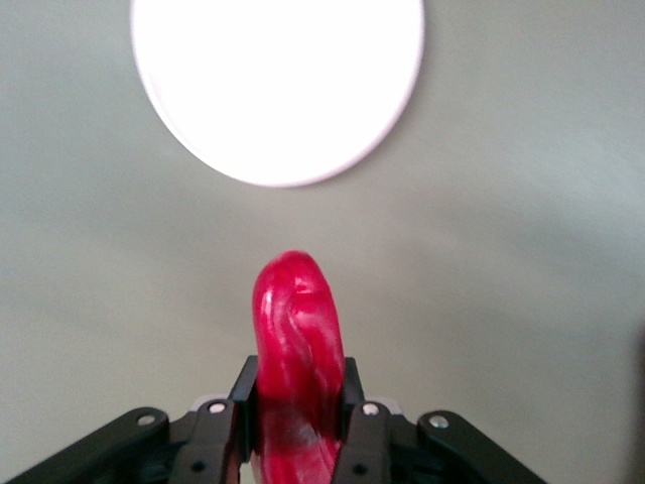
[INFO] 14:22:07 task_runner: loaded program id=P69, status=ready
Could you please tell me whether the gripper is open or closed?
The gripper is closed around an object.
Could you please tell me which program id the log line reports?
The program id in the log line is P69.
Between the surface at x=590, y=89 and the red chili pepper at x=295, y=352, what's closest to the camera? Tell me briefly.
Should be the red chili pepper at x=295, y=352.
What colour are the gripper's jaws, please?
Mostly black
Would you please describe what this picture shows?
A shiny, elongated red object is between the jaws of a gripper, with a bright round light on a plain surface behind it.
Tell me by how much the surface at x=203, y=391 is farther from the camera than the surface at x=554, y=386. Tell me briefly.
The surface at x=203, y=391 sits 5.3 centimeters further back.
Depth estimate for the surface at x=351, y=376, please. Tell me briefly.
14.2 centimeters from the camera.
